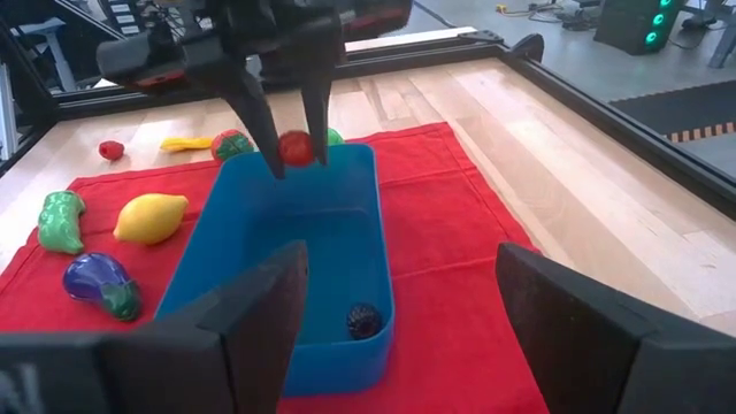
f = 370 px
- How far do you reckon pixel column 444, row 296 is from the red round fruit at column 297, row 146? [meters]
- 0.147 meters
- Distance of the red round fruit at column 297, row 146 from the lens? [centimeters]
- 23.6 centimeters
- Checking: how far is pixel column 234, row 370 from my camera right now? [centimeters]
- 6.5 centimeters
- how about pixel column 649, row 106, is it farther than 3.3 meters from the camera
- no
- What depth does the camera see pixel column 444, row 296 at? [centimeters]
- 27.0 centimeters
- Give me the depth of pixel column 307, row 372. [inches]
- 7.8 inches
